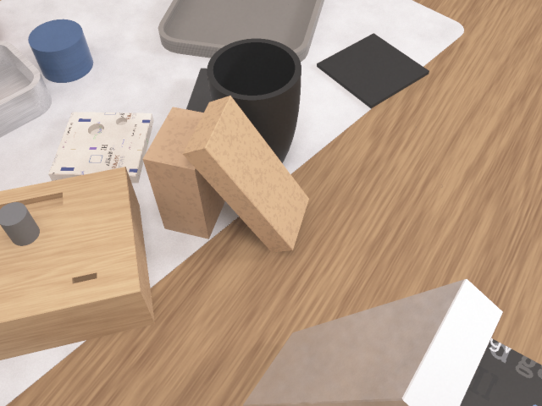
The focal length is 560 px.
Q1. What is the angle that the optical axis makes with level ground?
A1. Roughly 53 degrees.

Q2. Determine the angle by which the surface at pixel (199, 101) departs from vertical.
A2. Roughly 90 degrees.

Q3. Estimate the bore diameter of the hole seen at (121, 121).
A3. Roughly 0.009 m.

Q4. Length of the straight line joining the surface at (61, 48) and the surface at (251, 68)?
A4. Roughly 0.182 m.

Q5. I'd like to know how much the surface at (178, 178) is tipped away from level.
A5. Roughly 90 degrees.

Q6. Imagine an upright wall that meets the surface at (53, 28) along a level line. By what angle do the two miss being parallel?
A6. Roughly 90 degrees.

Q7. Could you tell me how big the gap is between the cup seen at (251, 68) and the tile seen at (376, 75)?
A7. Roughly 0.081 m.

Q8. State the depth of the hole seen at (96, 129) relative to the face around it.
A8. Roughly 0.006 m.

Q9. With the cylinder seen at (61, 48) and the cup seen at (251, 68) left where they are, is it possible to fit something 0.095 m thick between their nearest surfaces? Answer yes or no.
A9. Yes.

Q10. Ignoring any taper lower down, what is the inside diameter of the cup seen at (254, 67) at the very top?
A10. Roughly 0.055 m.

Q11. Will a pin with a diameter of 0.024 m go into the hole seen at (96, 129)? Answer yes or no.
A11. No.

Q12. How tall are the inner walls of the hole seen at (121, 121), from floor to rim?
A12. Roughly 0.005 m.

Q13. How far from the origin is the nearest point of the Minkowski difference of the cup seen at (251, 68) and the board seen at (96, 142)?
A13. Roughly 0.067 m.

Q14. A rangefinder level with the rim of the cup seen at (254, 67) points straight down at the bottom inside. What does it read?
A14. Roughly 0.080 m.

